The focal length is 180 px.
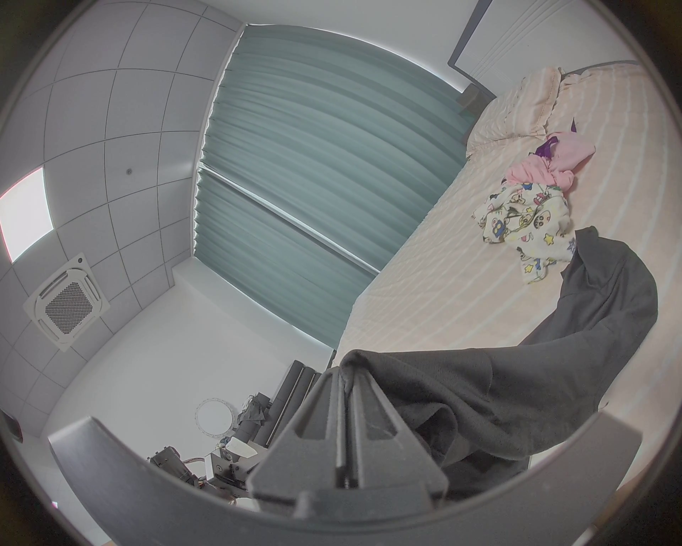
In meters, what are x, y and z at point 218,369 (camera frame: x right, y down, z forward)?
(-1.662, 1.303, 2.042)

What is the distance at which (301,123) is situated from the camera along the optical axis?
1.352 metres

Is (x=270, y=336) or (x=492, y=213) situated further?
(x=270, y=336)

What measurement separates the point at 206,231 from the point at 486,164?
3159 mm

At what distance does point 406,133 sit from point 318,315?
2335 mm

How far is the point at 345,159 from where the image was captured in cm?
144.9

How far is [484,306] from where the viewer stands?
380mm

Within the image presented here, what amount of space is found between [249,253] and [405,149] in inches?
84.50

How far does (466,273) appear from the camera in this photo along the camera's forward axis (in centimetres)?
51.0

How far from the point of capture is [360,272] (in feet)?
6.483

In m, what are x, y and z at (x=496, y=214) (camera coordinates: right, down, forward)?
(0.419, -0.158, 0.390)

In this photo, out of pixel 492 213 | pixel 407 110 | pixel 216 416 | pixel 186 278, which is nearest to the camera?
pixel 492 213

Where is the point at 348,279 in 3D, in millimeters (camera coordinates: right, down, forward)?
(87, 70, 2073)

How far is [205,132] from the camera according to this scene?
5.082ft

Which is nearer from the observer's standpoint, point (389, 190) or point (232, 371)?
point (389, 190)

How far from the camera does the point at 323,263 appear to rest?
80.94 inches

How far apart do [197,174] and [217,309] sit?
191.6 cm

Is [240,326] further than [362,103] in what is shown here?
Yes

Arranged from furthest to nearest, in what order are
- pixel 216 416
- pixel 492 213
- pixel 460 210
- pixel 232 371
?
pixel 232 371
pixel 216 416
pixel 460 210
pixel 492 213

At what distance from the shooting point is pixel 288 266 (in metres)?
2.217

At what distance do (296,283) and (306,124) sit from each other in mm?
1771

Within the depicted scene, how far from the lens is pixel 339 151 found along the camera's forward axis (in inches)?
56.10

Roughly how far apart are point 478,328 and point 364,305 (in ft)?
3.405
